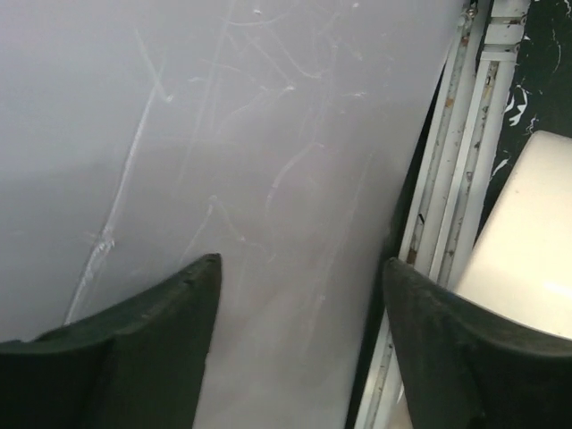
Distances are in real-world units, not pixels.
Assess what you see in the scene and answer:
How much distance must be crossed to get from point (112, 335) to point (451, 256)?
364 millimetres

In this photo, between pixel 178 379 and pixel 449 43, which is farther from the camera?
pixel 449 43

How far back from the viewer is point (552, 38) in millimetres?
341

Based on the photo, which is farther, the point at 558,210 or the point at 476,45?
the point at 476,45

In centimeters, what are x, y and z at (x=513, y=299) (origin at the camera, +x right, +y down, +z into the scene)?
(7.6, 2.8, 12.4)

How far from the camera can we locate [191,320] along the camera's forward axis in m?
0.11

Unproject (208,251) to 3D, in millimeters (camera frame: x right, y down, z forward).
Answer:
(-29, 14, 147)

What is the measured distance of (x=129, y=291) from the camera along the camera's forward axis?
0.400 feet

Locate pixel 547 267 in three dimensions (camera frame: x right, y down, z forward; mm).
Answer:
(88, 18, 124)

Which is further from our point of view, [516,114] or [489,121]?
[489,121]

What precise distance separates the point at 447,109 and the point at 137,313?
16.62 inches

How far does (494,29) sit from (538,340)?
1.367ft

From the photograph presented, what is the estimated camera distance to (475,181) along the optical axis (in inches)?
14.65

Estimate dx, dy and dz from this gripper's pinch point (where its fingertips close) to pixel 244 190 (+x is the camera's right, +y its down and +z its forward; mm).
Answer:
(-22, -29, 6)

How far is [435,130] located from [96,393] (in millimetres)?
438

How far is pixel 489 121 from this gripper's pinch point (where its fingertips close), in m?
0.32

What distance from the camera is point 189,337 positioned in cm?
11.2

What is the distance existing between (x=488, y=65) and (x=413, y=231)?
0.619 ft

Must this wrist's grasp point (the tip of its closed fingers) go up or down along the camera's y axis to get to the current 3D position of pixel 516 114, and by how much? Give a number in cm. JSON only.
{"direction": "up", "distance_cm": 11.2}

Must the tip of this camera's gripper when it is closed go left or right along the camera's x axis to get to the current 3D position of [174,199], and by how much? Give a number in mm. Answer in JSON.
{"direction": "left", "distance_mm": 42}

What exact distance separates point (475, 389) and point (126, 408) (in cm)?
6.5

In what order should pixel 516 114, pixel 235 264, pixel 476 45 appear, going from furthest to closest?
pixel 476 45, pixel 516 114, pixel 235 264

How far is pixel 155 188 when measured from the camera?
0.402 ft

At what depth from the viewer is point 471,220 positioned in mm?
366

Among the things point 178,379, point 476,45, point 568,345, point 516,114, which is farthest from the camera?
point 476,45

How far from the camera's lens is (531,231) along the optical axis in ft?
0.43

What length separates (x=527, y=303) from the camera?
12.2 cm
